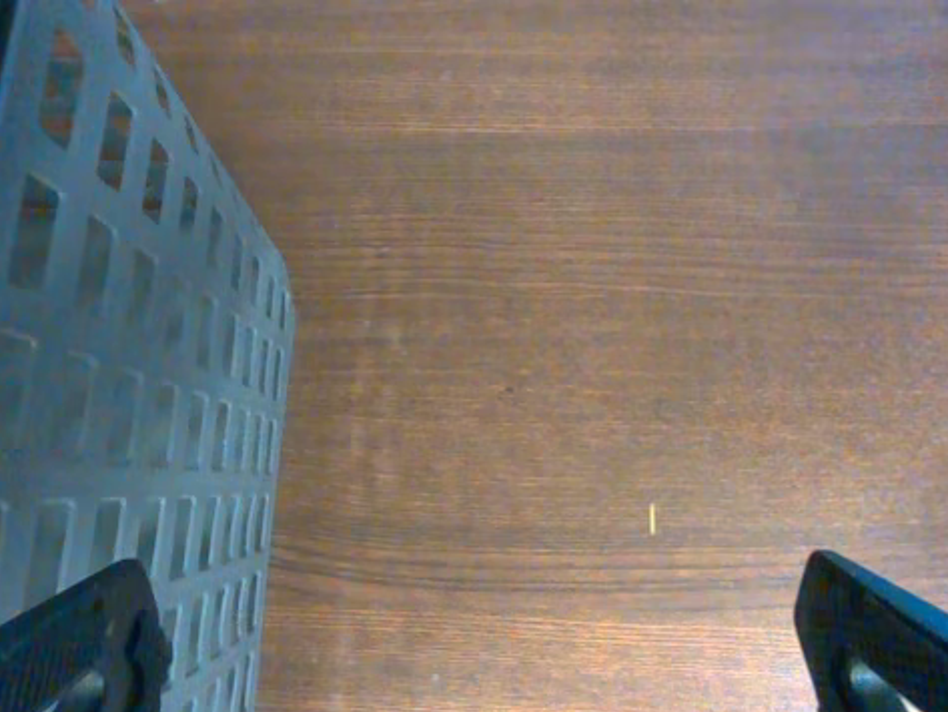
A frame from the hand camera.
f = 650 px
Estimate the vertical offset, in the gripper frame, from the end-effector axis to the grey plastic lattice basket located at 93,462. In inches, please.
down 1.0 in
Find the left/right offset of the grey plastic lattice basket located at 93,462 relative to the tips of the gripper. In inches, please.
left 4.0 in
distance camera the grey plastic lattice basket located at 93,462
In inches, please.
6.7 in
